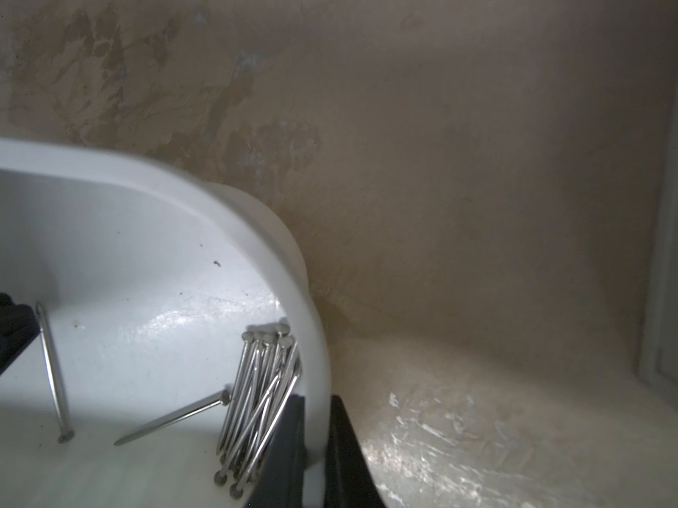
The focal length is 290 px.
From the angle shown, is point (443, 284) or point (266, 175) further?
point (266, 175)

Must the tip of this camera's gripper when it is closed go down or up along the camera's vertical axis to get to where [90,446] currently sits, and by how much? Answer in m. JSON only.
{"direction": "down", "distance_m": 0.045}

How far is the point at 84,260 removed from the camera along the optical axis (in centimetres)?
12.1

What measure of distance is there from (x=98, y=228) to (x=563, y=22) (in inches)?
7.59

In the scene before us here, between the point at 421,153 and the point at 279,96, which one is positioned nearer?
the point at 421,153

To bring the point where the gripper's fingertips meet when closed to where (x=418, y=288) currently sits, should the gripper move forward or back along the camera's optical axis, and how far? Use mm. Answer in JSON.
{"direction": "forward", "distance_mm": 30}

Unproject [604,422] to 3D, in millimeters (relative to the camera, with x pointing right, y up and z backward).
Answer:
(89, -53, -106)

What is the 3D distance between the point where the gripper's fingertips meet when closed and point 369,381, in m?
0.04

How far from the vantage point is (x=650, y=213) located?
0.329 ft

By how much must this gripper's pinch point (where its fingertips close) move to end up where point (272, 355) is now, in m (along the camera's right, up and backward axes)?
(-0.024, 0.004, -0.040)

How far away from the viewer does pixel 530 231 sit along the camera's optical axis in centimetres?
11.1

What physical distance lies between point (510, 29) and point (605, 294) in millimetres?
94

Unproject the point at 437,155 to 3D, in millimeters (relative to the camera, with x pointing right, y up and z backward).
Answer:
(40, 38, -121)

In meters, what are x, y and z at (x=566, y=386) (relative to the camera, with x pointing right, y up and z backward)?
(0.080, -0.044, -0.109)

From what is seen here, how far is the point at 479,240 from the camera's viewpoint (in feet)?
0.38

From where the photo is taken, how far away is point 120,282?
127 mm

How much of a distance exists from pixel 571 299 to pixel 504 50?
0.289 ft

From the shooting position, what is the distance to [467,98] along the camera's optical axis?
0.383ft

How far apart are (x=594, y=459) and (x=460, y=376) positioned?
4.6 cm

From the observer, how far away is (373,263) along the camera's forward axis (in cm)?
13.2

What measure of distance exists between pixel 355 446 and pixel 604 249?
0.334ft

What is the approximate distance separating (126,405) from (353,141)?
6.93 inches

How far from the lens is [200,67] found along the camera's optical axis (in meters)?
0.17

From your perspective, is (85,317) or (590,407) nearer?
(590,407)

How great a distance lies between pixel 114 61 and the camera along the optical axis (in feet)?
0.64
